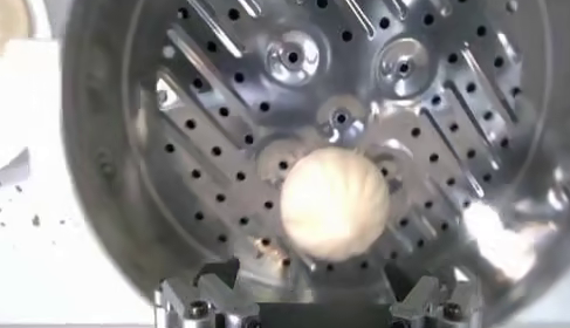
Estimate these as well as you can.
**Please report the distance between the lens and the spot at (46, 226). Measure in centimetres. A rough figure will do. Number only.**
45

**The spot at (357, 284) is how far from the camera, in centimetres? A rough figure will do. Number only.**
31

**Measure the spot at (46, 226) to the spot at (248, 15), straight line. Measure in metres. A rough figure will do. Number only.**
0.37

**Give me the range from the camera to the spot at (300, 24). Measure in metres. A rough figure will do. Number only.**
0.24

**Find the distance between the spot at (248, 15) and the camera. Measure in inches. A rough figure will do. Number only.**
9

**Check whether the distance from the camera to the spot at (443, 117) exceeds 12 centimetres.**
Yes

